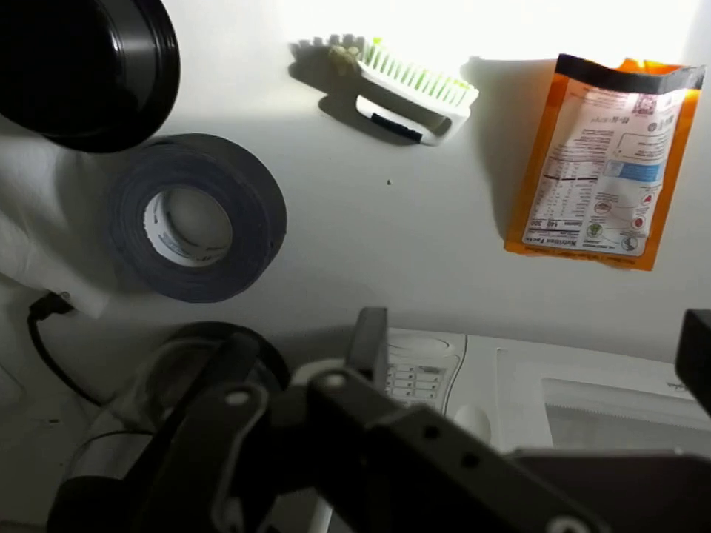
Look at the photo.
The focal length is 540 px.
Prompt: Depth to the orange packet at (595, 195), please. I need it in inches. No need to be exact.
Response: It's roughly 19 inches from the lens.

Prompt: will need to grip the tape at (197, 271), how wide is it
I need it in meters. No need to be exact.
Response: Close to 0.14 meters.

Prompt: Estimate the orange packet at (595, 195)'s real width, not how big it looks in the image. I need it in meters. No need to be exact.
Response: 0.13 meters

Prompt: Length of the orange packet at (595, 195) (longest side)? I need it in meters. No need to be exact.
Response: Roughly 0.18 meters at its longest.

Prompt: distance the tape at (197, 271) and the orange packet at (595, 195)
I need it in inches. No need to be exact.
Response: Straight line: 15 inches.

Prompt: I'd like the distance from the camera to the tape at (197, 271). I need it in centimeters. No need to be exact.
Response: Its depth is about 51 centimeters.

